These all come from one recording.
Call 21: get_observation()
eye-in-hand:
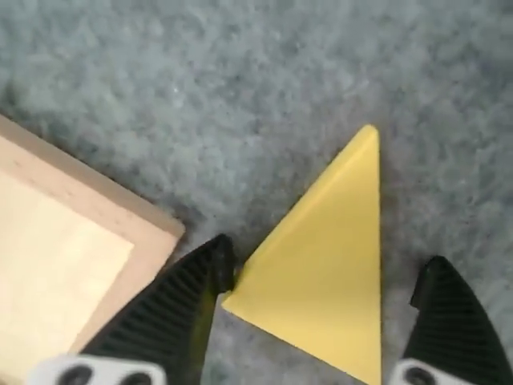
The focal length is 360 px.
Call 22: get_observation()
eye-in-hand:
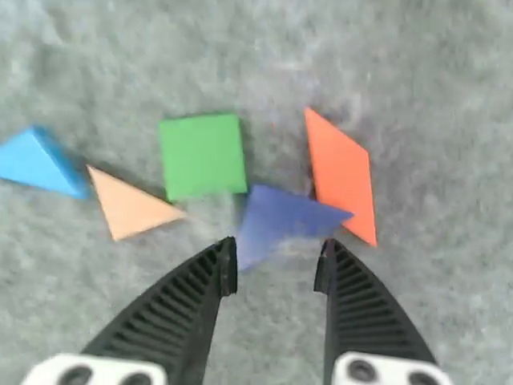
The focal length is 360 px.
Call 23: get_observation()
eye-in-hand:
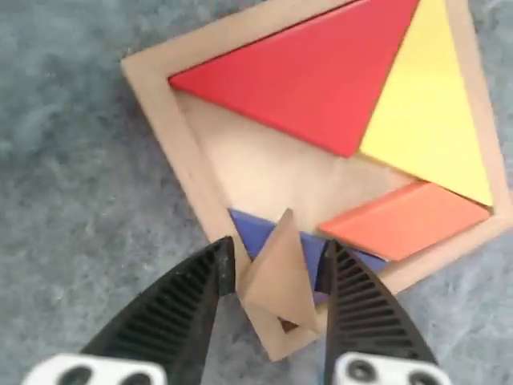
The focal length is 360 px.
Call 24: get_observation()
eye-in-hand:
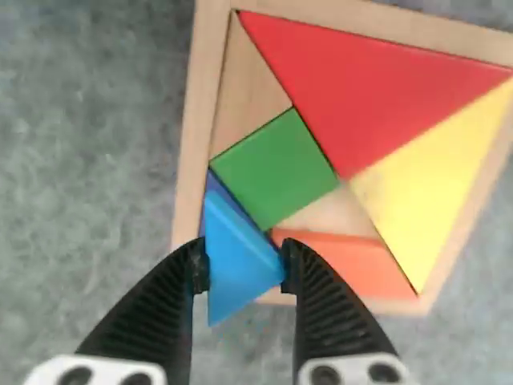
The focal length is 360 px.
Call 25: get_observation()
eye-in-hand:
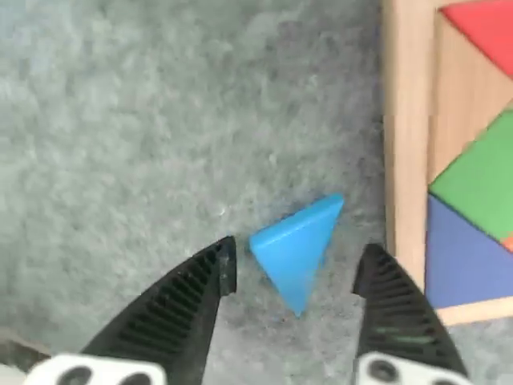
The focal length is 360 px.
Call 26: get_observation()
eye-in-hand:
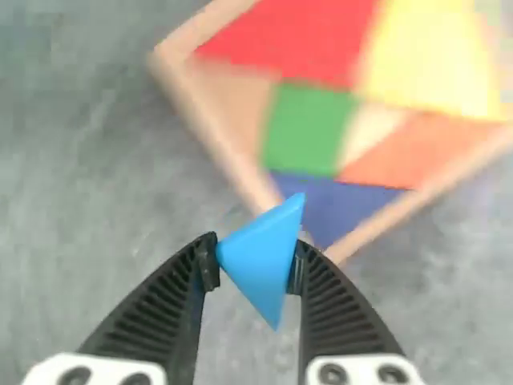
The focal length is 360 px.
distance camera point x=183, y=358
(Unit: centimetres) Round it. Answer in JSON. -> {"answer_cm": 8}
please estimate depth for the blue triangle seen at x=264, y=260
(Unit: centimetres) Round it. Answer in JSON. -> {"answer_cm": 12}
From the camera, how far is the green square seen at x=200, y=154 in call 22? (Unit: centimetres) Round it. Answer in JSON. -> {"answer_cm": 16}
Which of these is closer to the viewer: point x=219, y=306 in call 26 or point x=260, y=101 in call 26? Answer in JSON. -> {"answer": "point x=260, y=101 in call 26"}
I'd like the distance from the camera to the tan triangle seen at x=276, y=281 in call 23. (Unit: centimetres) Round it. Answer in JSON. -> {"answer_cm": 12}
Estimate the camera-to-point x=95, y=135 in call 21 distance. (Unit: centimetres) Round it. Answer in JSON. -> {"answer_cm": 9}
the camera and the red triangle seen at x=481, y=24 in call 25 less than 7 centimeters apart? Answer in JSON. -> {"answer": false}
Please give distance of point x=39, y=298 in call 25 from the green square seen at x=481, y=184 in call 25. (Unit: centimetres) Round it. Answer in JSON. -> {"answer_cm": 16}
